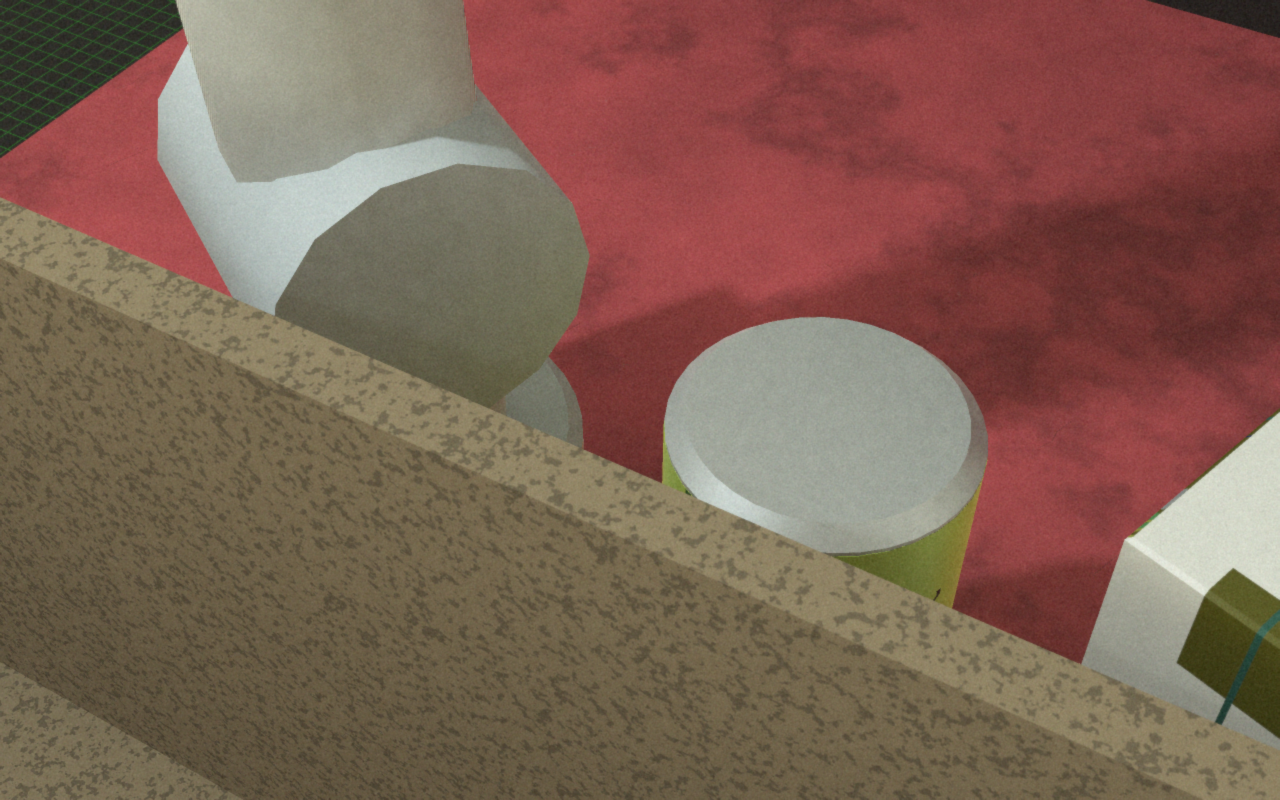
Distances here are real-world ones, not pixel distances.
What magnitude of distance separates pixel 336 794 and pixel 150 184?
286 mm

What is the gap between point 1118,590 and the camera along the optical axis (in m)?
0.250

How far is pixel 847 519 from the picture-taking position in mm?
308

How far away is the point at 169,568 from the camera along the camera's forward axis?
1.095 ft

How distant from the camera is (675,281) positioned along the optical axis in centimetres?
54.0

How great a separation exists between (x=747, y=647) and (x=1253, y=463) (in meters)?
0.085

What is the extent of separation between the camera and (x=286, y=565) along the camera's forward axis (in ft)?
1.002

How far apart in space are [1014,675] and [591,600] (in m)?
0.069

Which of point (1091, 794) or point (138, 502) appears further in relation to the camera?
point (138, 502)

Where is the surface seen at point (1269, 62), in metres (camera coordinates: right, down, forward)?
(0.247, -0.132, 0.633)

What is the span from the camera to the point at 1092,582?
45.2 cm

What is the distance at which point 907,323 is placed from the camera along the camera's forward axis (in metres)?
0.526

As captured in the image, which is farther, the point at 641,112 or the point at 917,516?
the point at 641,112

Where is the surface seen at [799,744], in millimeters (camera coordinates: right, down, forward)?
(25, 54, 254)

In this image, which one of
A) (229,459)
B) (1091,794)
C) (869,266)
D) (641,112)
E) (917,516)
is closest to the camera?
(1091,794)

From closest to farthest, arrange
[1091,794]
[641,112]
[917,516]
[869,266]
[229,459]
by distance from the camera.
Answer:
[1091,794], [229,459], [917,516], [869,266], [641,112]

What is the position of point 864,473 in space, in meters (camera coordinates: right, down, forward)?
(0.044, 0.014, 0.316)

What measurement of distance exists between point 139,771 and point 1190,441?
315 mm

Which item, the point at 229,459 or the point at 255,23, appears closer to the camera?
the point at 229,459

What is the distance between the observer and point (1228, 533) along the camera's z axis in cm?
24.3

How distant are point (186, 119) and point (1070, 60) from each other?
0.380m

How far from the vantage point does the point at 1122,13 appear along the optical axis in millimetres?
657
